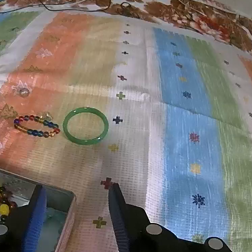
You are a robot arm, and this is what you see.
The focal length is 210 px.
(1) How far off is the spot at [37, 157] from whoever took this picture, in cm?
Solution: 27.6 centimeters.
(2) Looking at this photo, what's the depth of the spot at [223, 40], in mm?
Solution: 721 millimeters.
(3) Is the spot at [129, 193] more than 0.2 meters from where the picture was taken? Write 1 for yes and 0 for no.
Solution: 1
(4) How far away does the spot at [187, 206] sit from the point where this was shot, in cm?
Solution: 27.3 centimeters.
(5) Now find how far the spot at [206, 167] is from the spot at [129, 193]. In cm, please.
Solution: 14.5 centimeters.
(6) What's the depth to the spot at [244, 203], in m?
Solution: 0.299 meters.
